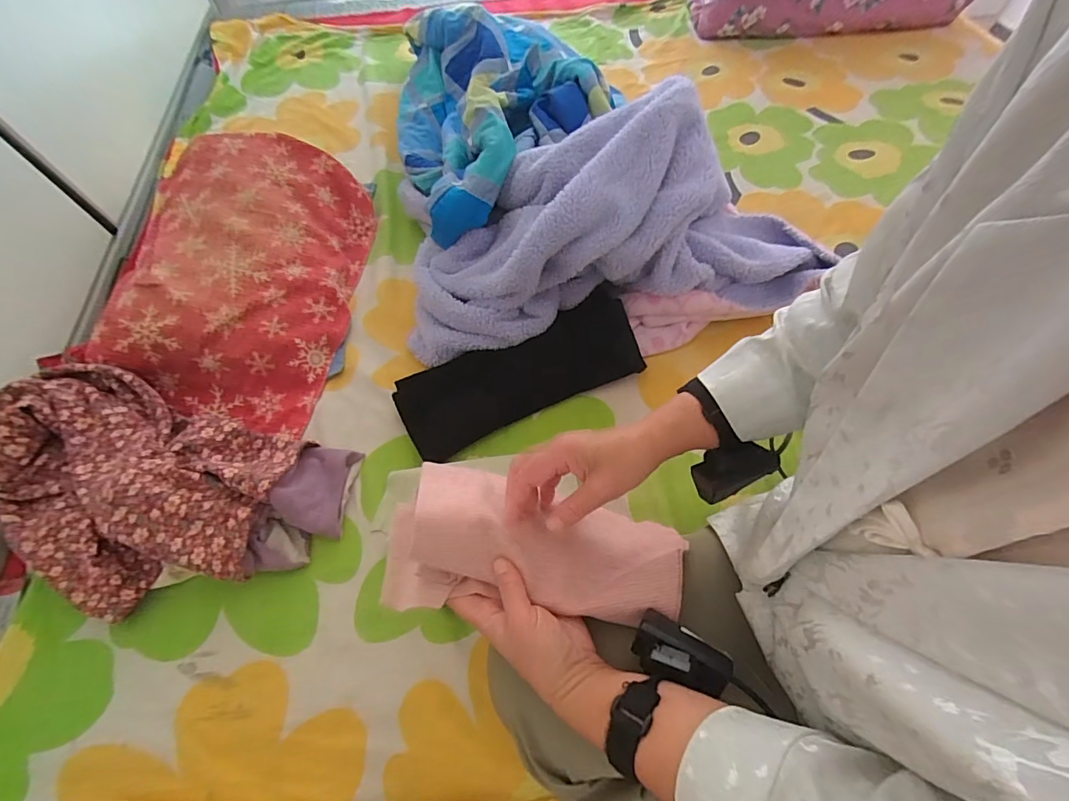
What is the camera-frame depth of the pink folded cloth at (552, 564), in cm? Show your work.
Opposite edges: (389, 529), (685, 551)
Physical size parallel to the image plane ≈ 26.1 cm
Apparent size = √((685 − 389)² + (551 − 529)²) = 297 px
Focal length ≈ 480 px
Distance = focal length × physical size ÷ apparent size = 480 × 26.1 ÷ 297 = 42.2 cm
